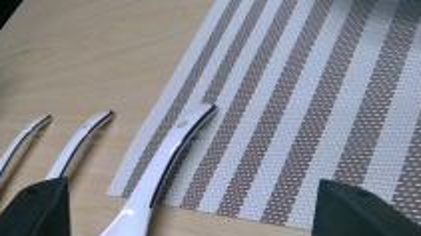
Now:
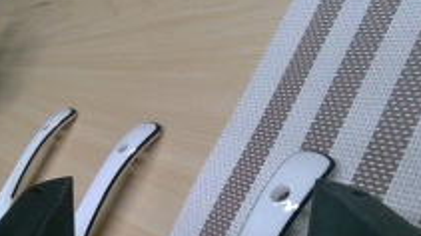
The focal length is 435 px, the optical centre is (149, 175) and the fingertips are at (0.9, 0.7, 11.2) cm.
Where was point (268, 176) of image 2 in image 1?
[180, 123]
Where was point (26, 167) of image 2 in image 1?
[10, 158]
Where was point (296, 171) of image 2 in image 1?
[195, 113]
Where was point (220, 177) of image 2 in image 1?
[150, 131]
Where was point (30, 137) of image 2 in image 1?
[12, 139]
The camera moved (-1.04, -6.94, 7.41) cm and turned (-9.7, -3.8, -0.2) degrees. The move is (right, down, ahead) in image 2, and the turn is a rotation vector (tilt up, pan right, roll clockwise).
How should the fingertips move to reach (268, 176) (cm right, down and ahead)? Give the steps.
Same point in image 1: (180, 123)
Lens distortion: small
Corrected for the turn = (180, 123) rotated by (9.7, 3.8, 0.2) degrees = (211, 45)
Shift in y = 45 − 176 = -131 px
Pixels from centre = 45 − 175 = -130 px
Depth = (focal length × move down − pixels from centre × move ahead) ÷ shift = (435 × (-6.94) − (-130) × 7.41) ÷ (-131) = (-3018.9 − (-963.3)) ÷ (-131) = -2055.6 ÷ (-131) = 15.7 cm
Right of the camera = (x − centre x) × depth ÷ focal length = (268 − 149) × 15.7 ÷ 435 = 4.3 cm
Down from the camera = (y − centre y) × depth ÷ focal length = (176 − 175) × 15.7 ÷ 435 = 0.0 cm
Offset = (right, down, depth) − fingertips = (4.3, 0.0, 15.7) − (0.9, 0.7, 11.2) = (3.4, -0.7, 4.5) cm
Between the fingers? no
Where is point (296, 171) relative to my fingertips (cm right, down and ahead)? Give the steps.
Same point in image 1: (195, 113)
Lens distortion: small
Corrected for the turn = (195, 113) rotated by (9.7, 3.8, 0.2) degrees = (227, 34)
Shift in y = 34 − 171 = -137 px
Pixels from centre = 34 − 175 = -141 px
Depth = (focal length × move down − pixels from centre × move ahead) ÷ shift = (435 × (-6.94) − (-141) × 7.41) ÷ (-137) = (-3018.9 − (-1044.81)) ÷ (-137) = -1974.09 ÷ (-137) = 14.4 cm
Right of the camera = (x − centre x) × depth ÷ focal length = (296 − 149) × 14.4 ÷ 435 = 4.9 cm
Down from the camera = (y − centre y) × depth ÷ focal length = (171 − 175) × 14.4 ÷ 435 = -0.1 cm
Offset = (right, down, depth) − fingertips = (4.9, -0.1, 14.4) − (0.9, 0.7, 11.2) = (4.0, -0.8, 3.2) cm
Between the fingers? no
